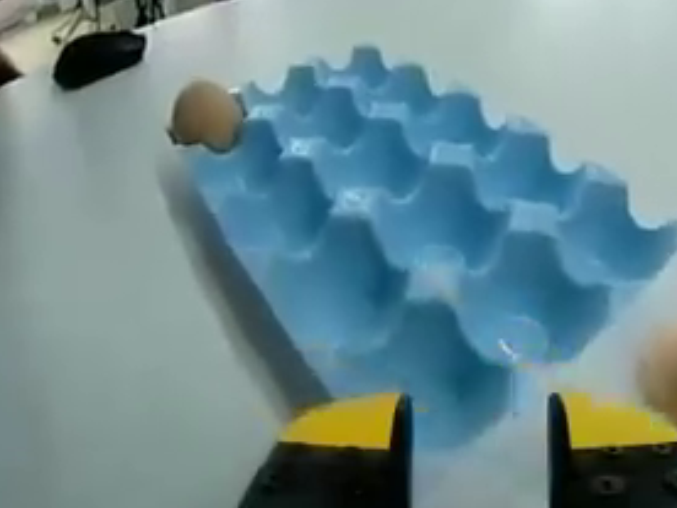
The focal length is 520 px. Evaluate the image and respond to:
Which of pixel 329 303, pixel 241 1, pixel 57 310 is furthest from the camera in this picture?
pixel 241 1

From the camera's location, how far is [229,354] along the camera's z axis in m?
0.208

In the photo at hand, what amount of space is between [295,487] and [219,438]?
11.1 centimetres

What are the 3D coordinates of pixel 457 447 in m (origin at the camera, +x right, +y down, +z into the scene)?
(0.030, 0.055, 0.135)

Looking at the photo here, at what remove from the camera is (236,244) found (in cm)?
20.3

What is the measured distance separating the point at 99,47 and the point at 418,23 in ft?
0.988

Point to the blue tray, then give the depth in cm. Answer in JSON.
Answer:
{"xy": [425, 236], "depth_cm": 20.3}

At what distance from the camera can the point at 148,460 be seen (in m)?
0.178

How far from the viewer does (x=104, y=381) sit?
20.5 cm

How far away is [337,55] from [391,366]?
11.59 inches

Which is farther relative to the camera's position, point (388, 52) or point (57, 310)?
point (388, 52)

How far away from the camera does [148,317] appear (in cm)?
22.7

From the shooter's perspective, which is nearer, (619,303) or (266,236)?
(619,303)

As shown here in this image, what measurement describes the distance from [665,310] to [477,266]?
7.1cm

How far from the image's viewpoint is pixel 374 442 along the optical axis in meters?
0.093

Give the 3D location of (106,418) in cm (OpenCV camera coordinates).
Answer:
(-9.9, 7.0, 19.2)

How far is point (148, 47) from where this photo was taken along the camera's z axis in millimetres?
465

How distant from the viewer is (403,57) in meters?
0.370
